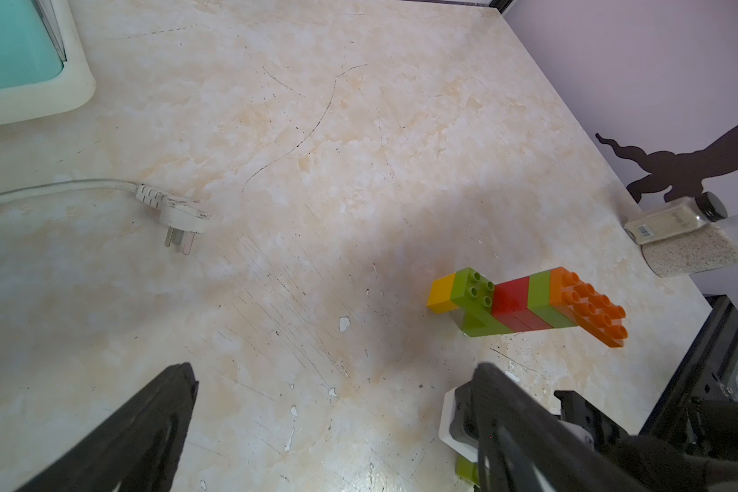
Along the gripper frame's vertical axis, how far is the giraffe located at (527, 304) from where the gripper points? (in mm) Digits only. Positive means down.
93
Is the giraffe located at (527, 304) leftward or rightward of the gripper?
right
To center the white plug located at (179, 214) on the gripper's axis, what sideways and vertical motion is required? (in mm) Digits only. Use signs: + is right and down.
[-118, 22]
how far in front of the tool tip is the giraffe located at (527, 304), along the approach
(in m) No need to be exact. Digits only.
0.13
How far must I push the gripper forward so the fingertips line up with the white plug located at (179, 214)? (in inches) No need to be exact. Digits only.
6
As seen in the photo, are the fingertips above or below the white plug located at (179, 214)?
below
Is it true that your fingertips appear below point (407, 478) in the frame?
no
